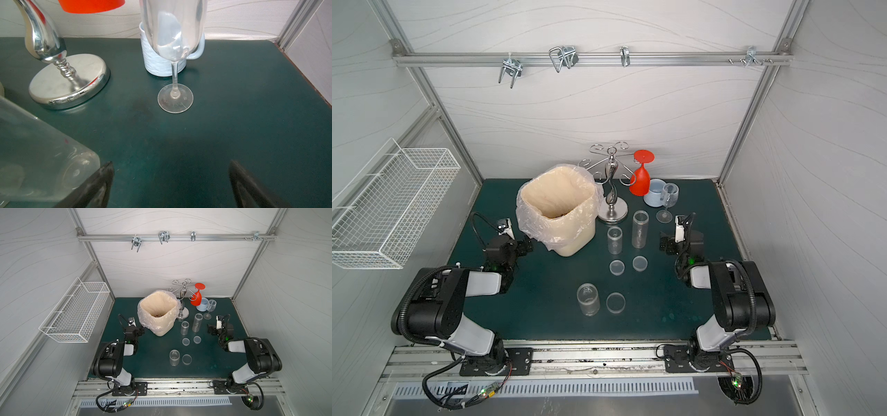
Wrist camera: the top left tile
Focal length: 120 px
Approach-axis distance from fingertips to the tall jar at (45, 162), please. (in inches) About 2.0 in along the axis.
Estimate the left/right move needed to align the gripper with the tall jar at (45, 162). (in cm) 18.4 cm to the left to line up with the tall jar at (45, 162).
